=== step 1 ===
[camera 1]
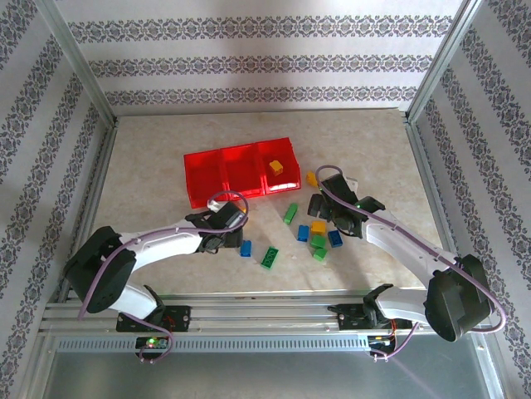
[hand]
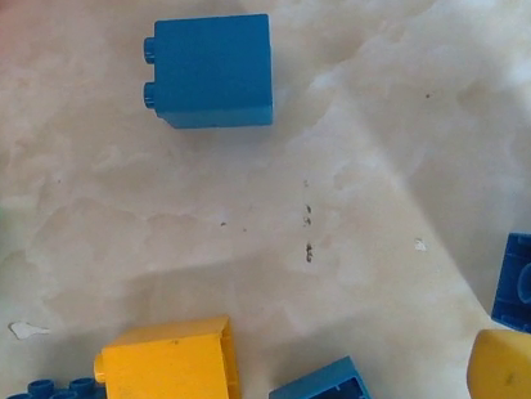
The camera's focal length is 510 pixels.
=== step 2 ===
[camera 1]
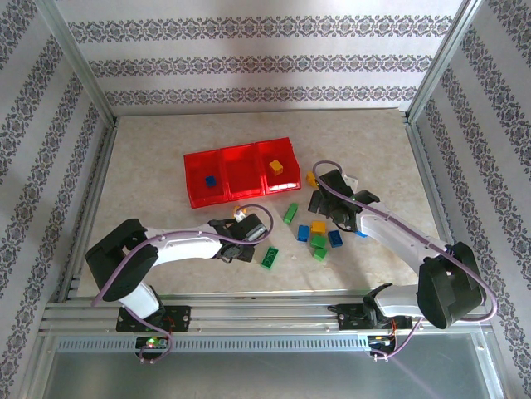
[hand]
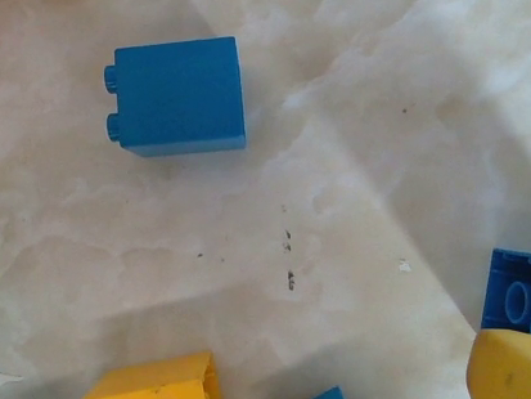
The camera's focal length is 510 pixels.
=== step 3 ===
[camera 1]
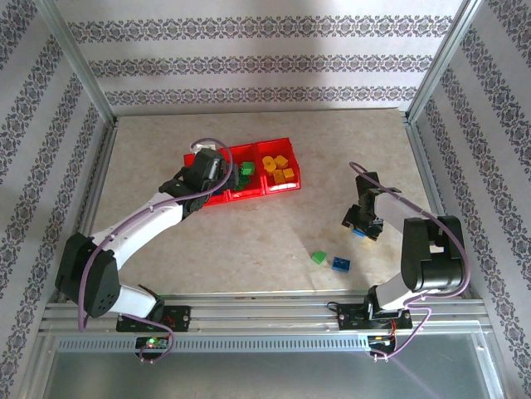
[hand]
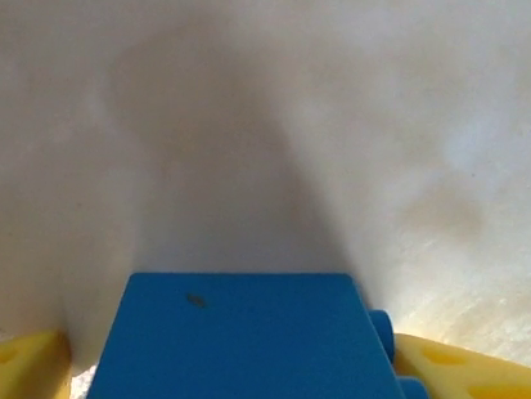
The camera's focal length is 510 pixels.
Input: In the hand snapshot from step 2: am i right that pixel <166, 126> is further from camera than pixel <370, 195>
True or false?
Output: False
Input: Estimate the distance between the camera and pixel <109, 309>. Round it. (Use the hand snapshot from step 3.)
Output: Approx. 9 centimetres
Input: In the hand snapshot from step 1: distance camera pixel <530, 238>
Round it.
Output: Approx. 17 centimetres
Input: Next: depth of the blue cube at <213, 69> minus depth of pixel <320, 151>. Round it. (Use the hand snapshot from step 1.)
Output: Approx. -3 centimetres
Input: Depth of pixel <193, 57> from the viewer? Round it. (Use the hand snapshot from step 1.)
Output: Approx. 16 centimetres
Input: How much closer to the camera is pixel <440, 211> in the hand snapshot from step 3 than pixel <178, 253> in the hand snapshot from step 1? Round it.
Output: 11 centimetres
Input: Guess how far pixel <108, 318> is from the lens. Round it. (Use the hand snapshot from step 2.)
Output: Approx. 18 centimetres
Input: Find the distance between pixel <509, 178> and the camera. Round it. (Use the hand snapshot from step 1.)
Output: Approx. 19 centimetres
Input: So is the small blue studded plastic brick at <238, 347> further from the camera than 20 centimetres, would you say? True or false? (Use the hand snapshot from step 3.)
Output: False
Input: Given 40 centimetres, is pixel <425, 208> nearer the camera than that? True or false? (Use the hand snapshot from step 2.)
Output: True
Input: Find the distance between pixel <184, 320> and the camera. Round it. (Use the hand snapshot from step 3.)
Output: Approx. 7 centimetres
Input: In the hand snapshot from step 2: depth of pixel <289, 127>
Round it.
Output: Approx. 18 centimetres
